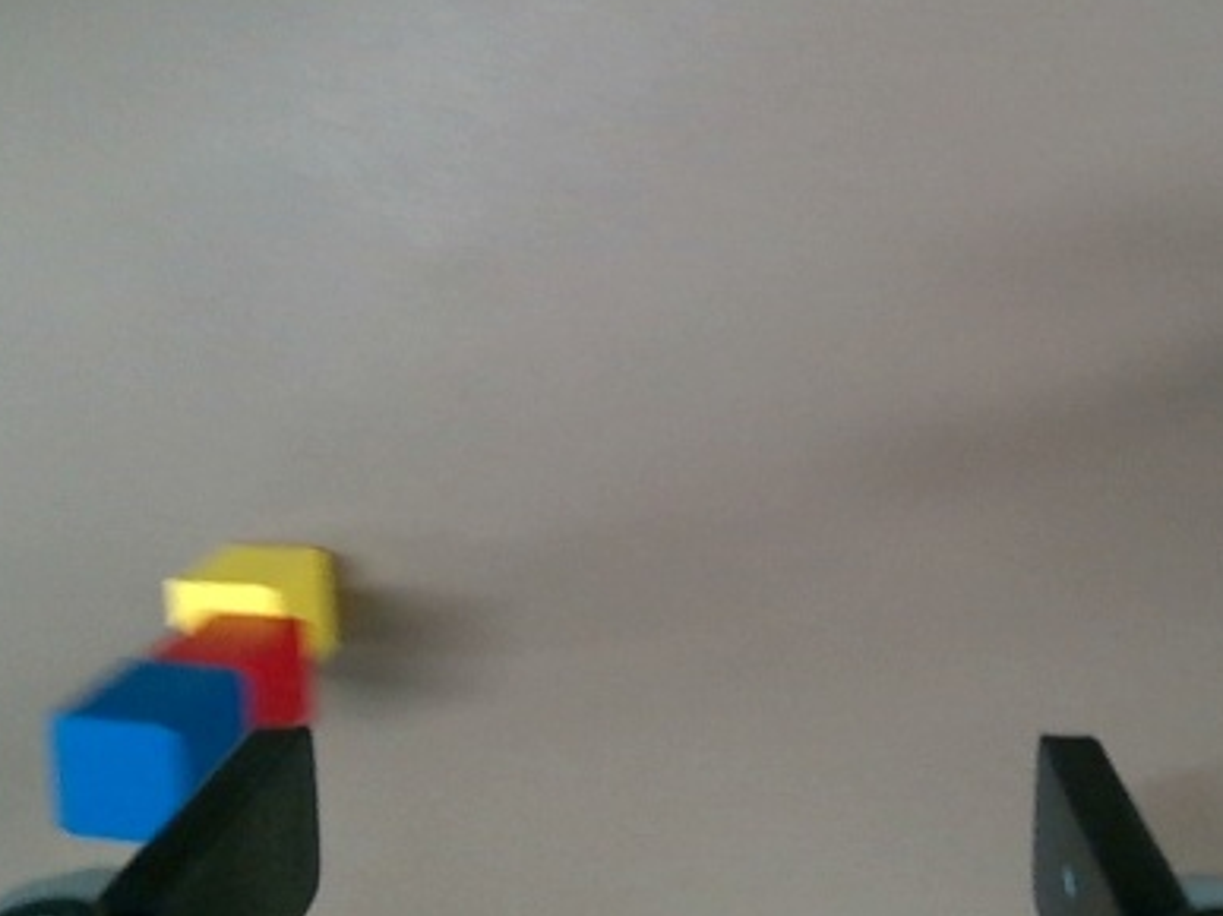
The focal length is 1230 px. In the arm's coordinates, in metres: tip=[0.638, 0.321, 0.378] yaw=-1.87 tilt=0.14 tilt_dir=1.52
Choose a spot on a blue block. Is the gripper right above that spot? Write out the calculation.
Blue block: pixel (146, 734)
Spot straight below the gripper: (850, 327)
Offset right in the image ≈ -0.252 m
Offset up in the image ≈ -0.132 m
Image right, in the arm's axes = (cos(yaw), sin(yaw)) = (cos(-1.87), sin(-1.87)) = (-0.295, -0.956)
Image up, in the arm's axes = (-sin(yaw), cos(yaw)) = (0.956, -0.295)
Move = offset right × image right + offset up × image up = -0.252 × (-0.295, -0.956) + (-0.132) × (0.956, -0.295) = (-0.052, 0.280) m
Goal = tip + move = (0.638, 0.321) + (-0.052, 0.280) = (0.586, 0.601) m
Distance to move = √((-0.052)² + 0.280²) = 0.285 m
Lined up (within 0.02 m)? 0.285 ≥ 0.02, so no
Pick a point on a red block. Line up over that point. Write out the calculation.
Red block: pixel (251, 645)
Spot straight below the gripper: (850, 327)
Offset right in the image ≈ -0.249 m
Offset up in the image ≈ -0.126 m
Image right, in the arm's axes = (cos(yaw), sin(yaw)) = (cos(-1.87), sin(-1.87)) = (-0.295, -0.956)
Image up, in the arm's axes = (-sin(yaw), cos(yaw)) = (0.956, -0.295)
Move = offset right × image right + offset up × image up = -0.249 × (-0.295, -0.956) + (-0.126) × (0.956, -0.295) = (-0.047, 0.275) m
Goal = tip + move = (0.638, 0.321) + (-0.047, 0.275) = (0.591, 0.596) m
Distance to move = √((-0.047)² + 0.275²) = 0.279 m
Lined up already (within 0.02 m)? 0.279 ≥ 0.02, so no
